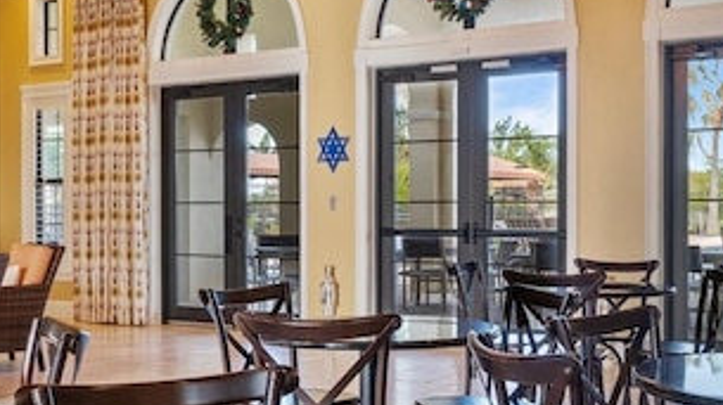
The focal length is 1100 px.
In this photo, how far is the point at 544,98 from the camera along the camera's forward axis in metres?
8.79

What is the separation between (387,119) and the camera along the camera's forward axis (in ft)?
31.4

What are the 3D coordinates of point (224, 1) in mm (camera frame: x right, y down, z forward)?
(-1328, -1948, 10646)

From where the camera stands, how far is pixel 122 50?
1102 cm

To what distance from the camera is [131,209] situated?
430 inches

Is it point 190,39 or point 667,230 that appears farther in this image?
point 190,39

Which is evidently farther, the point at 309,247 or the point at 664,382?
the point at 309,247

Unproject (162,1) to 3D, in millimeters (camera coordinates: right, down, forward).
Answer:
(-1963, -1987, 10867)

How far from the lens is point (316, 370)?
25.5 feet

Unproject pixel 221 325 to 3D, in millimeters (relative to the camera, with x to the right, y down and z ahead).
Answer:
(-526, 464, 4142)

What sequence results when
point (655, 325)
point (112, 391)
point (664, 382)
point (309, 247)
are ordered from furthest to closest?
point (309, 247), point (655, 325), point (664, 382), point (112, 391)

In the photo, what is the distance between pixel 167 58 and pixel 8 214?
2879 millimetres

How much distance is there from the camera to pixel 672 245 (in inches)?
319

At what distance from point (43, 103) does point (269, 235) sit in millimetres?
3269

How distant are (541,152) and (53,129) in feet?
18.9

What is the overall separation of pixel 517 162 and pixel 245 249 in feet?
9.98

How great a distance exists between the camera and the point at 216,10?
10.7 meters

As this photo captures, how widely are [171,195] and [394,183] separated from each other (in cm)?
267

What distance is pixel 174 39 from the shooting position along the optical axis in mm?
11022

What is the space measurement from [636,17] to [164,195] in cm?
516

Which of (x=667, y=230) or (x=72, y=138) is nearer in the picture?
(x=667, y=230)

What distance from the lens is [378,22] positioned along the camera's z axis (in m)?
9.47

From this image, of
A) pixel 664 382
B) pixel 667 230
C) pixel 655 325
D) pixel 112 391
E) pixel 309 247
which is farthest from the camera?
pixel 309 247
